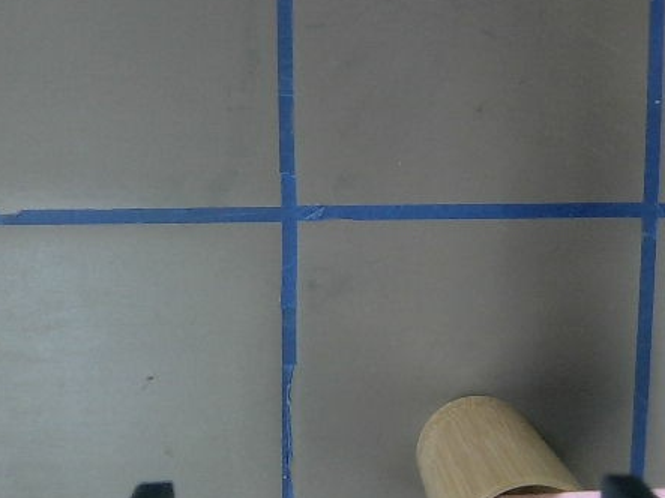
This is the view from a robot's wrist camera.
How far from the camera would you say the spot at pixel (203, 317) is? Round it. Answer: 18 inches
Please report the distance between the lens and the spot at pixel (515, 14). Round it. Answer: 17 inches
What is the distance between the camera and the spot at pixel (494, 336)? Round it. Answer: 18 inches
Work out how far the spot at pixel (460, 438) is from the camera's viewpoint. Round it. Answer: 16 inches
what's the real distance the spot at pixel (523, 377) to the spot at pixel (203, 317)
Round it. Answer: 9 inches
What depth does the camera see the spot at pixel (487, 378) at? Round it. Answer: 19 inches
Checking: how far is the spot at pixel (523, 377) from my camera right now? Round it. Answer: 19 inches
